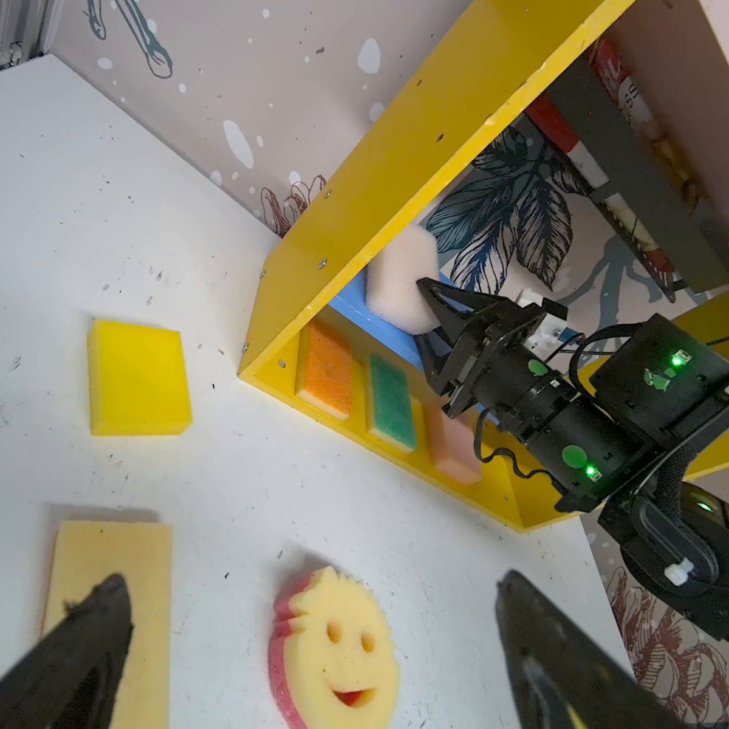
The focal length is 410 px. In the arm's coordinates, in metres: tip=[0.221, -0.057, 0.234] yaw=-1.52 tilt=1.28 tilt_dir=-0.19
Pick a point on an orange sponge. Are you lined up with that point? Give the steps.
Orange sponge: at (324, 353)
Spot straight below the gripper: (50, 688)
Error right in the image ≈ 0.175 m
Error up in the image ≈ 0.304 m
Image right, in the arm's axes = (cos(yaw), sin(yaw)) = (cos(-1.52), sin(-1.52)) = (0.051, -0.999)
Image up, in the arm's axes = (-sin(yaw), cos(yaw)) = (0.999, 0.051)
Move = error right × image right + error up × image up = 0.175 × (0.051, -0.999) + 0.304 × (0.999, 0.051) = (0.313, -0.159) m
Goal = tip + move = (0.221, -0.057) + (0.313, -0.159) = (0.534, -0.216) m
Length of the move = √(0.313² + (-0.159)²) = 0.351 m
Lined up (within 0.02 m)? 0.351 ≥ 0.02, so no
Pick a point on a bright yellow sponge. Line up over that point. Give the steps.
Bright yellow sponge: at (138, 378)
Spot straight below the gripper: (50, 688)
Error right in the image ≈ -0.013 m (measured in the arm's xy plane; from this camera angle, the point appears right of the landing spot)
Error up in the image ≈ 0.181 m
Image right, in the arm's axes = (cos(yaw), sin(yaw)) = (cos(-1.52), sin(-1.52)) = (0.051, -0.999)
Image up, in the arm's axes = (-sin(yaw), cos(yaw)) = (0.999, 0.051)
Move = error right × image right + error up × image up = -0.013 × (0.051, -0.999) + 0.181 × (0.999, 0.051) = (0.180, 0.022) m
Goal = tip + move = (0.221, -0.057) + (0.180, 0.022) = (0.401, -0.035) m
Length of the move = √(0.180² + 0.022²) = 0.181 m
Lined up before the move (within 0.02 m)? 0.181 ≥ 0.02, so no
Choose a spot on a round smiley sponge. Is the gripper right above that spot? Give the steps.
Round smiley sponge: at (332, 649)
Spot straight below the gripper: (50, 688)
Error right in the image ≈ 0.173 m
Error up in the image ≈ 0.026 m
Image right, in the arm's axes = (cos(yaw), sin(yaw)) = (cos(-1.52), sin(-1.52)) = (0.051, -0.999)
Image up, in the arm's axes = (-sin(yaw), cos(yaw)) = (0.999, 0.051)
Move = error right × image right + error up × image up = 0.173 × (0.051, -0.999) + 0.026 × (0.999, 0.051) = (0.035, -0.172) m
Goal = tip + move = (0.221, -0.057) + (0.035, -0.172) = (0.256, -0.229) m
Length of the move = √(0.035² + (-0.172)²) = 0.176 m
Lined up (within 0.02 m)? 0.176 ≥ 0.02, so no
